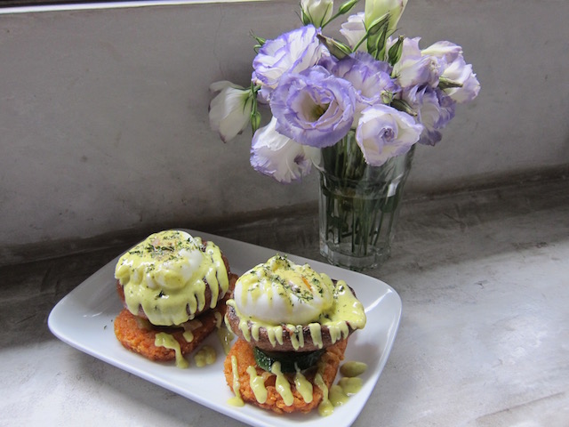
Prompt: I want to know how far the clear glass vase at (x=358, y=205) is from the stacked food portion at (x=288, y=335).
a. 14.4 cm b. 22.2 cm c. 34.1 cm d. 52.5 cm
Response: a

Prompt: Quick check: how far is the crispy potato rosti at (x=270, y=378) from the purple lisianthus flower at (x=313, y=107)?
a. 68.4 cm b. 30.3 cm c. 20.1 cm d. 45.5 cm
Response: c

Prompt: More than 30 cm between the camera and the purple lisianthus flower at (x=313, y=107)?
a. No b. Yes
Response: b

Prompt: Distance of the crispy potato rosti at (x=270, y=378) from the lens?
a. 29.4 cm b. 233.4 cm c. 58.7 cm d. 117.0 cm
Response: c

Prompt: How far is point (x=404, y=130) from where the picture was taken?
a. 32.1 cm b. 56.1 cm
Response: b

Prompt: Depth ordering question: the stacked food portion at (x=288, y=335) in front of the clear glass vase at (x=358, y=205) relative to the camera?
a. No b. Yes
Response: b

